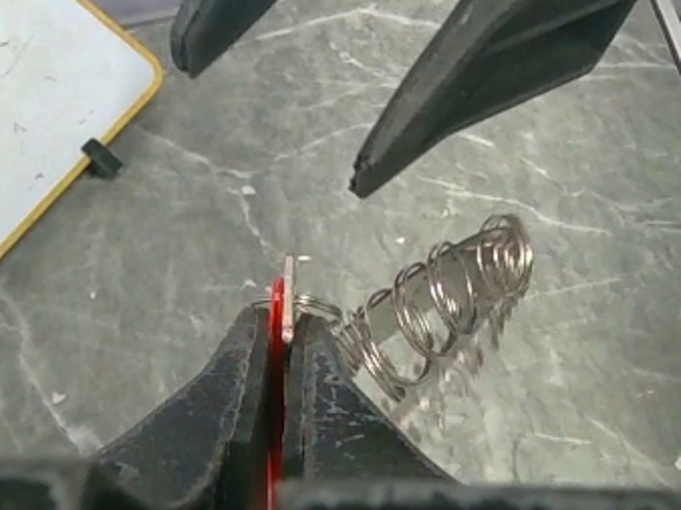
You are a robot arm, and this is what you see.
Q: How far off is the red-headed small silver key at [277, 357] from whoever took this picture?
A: 4.8 inches
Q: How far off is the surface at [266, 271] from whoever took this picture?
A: 21.3 inches
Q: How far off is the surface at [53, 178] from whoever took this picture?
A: 22.7 inches
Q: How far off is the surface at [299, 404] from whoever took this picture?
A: 3.9 inches
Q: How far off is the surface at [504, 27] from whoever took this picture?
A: 6.0 inches
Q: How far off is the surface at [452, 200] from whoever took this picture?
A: 21.4 inches
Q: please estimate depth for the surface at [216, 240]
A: 22.1 inches
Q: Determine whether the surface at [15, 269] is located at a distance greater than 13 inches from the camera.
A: Yes
